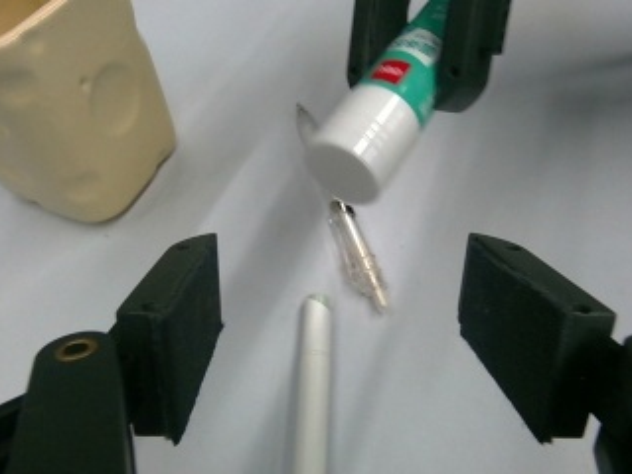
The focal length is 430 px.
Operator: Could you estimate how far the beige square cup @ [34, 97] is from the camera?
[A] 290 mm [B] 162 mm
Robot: [B]
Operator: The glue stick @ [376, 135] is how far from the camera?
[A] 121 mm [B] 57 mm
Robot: [A]
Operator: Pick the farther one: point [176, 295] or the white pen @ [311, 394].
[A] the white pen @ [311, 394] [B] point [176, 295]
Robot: [A]
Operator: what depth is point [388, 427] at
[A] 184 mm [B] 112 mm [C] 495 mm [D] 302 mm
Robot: [A]
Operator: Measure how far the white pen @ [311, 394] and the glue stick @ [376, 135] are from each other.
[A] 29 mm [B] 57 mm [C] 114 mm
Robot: [C]
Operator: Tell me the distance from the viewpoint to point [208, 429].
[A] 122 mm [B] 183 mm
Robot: [B]
